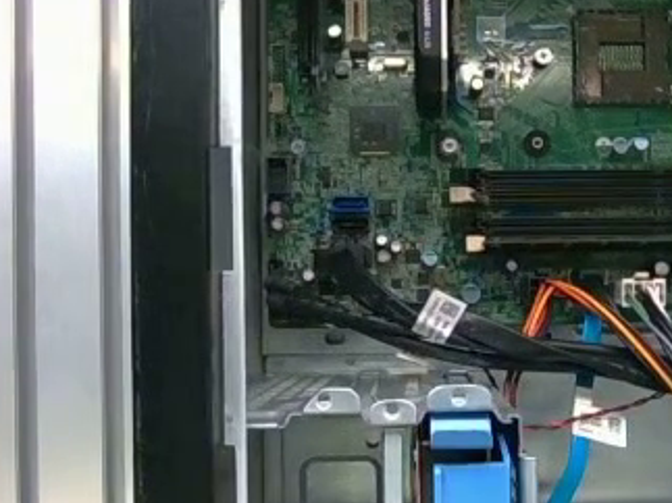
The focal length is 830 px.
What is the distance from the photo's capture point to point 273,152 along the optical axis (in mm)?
366

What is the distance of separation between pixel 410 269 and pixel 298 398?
0.125 meters

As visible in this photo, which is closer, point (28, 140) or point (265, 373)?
point (265, 373)

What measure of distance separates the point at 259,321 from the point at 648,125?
7.44 inches

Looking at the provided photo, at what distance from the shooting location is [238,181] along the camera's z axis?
216 millimetres

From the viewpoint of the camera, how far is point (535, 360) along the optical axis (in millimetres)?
293

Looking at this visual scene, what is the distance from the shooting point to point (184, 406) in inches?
8.16

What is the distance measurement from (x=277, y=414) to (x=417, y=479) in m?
0.042

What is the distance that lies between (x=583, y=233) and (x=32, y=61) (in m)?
0.263

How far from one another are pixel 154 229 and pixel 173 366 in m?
0.034

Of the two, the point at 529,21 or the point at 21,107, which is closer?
the point at 529,21

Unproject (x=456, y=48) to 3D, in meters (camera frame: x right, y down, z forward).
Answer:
(0.053, -0.088, 0.358)

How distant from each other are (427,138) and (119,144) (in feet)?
0.466

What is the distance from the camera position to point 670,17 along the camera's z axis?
35.3cm

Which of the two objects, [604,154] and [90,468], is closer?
[604,154]

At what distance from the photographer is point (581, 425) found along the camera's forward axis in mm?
301

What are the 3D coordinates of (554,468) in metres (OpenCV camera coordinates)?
(0.098, 0.098, 0.361)

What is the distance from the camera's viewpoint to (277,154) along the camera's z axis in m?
0.366

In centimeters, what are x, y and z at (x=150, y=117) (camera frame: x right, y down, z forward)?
(-4.5, -3.3, 21.1)

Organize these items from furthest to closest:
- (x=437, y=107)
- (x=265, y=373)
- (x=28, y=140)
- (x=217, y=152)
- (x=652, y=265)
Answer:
(x=28, y=140)
(x=265, y=373)
(x=652, y=265)
(x=437, y=107)
(x=217, y=152)

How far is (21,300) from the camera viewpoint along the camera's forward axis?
396mm

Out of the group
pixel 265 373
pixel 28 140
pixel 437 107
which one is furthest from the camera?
pixel 28 140

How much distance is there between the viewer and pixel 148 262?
0.210 metres
